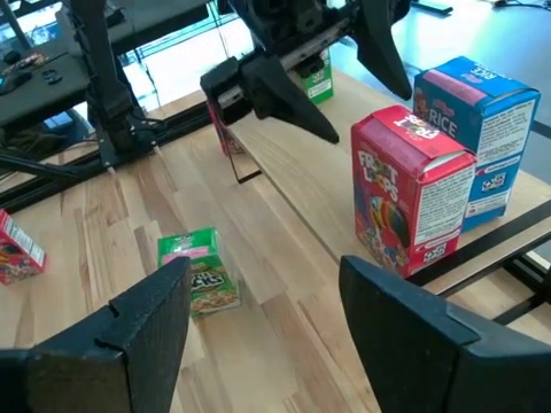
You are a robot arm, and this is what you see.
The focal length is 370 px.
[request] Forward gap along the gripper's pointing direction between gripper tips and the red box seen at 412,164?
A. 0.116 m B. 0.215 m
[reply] A
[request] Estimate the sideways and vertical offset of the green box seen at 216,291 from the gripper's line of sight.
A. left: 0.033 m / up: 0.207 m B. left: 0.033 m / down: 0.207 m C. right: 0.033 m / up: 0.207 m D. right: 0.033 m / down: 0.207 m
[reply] B
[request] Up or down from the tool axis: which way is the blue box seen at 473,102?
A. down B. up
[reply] B
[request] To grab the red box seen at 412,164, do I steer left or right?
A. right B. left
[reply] A
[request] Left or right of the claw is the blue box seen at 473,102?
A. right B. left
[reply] A
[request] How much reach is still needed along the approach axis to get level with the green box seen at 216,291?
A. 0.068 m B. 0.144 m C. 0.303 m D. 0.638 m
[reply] C
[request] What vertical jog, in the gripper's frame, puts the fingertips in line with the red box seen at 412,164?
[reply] Up: 0.003 m
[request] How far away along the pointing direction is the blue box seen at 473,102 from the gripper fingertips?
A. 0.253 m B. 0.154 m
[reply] B
